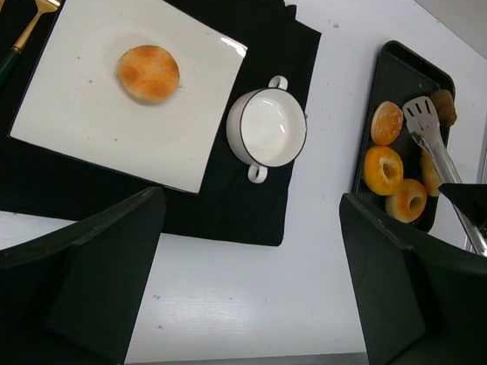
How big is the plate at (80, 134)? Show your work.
Actual span: about 21.3 cm
Opposite edges: (102, 166), (165, 1)
Span in pixels = sqrt((165 - 102)^2 + (166 - 1)^2) = 177 px
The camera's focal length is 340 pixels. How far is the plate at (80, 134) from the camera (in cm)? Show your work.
Distance = focal length * actual span / span in pixels = 340 * 21.3 / 177 = 40.9 cm
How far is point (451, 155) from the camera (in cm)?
77.6
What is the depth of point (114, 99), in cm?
39.5
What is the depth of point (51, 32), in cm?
35.9
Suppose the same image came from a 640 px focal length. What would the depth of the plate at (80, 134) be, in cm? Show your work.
Distance = focal length * actual span / span in pixels = 640 * 21.3 / 177 = 77.0 cm
